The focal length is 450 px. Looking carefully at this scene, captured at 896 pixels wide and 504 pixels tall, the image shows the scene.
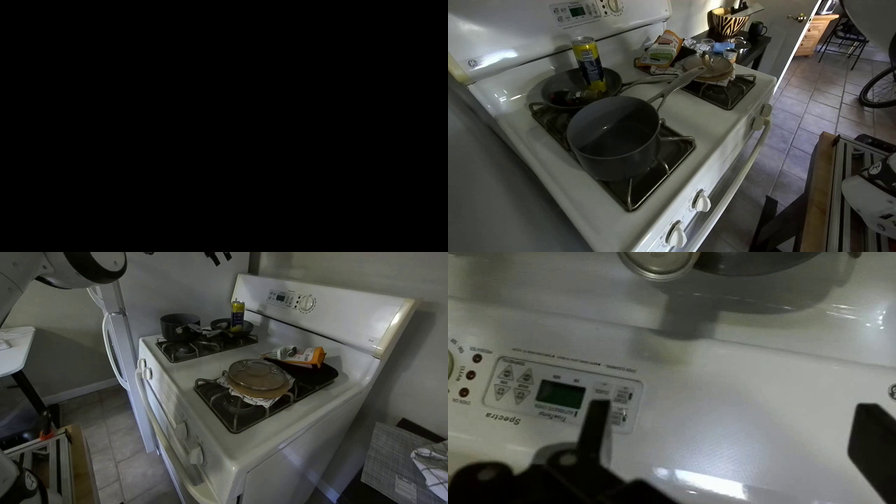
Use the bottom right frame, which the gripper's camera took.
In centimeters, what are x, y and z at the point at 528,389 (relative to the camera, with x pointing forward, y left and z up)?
(41.9, 13.7, -1.0)

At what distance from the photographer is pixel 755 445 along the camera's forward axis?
0.386 m

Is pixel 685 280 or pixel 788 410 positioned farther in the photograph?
pixel 685 280

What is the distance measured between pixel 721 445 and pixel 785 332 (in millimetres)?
197

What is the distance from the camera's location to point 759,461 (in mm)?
379

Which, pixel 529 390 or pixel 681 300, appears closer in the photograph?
pixel 529 390

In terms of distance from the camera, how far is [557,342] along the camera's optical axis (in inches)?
17.30

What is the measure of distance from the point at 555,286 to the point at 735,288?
0.222 metres

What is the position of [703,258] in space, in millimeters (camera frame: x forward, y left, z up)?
(445, -31, 119)

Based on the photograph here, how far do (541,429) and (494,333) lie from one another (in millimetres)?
121

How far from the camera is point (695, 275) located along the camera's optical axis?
53.1 centimetres

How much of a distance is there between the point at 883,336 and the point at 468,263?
0.517 m

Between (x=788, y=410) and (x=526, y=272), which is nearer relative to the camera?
(x=788, y=410)

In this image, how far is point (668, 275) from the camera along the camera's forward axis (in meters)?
0.317

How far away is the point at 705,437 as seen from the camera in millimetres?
391

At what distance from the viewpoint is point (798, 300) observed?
0.527 metres

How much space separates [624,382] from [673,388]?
47 mm

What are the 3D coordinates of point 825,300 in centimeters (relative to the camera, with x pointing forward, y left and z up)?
(52.1, -17.5, 8.9)

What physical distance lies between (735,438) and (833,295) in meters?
0.228

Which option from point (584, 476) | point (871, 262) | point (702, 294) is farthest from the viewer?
point (702, 294)

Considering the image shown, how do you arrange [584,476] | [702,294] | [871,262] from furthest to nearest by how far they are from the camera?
1. [702,294]
2. [871,262]
3. [584,476]

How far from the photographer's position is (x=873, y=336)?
0.509 meters

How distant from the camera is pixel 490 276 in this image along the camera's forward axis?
56.8 centimetres
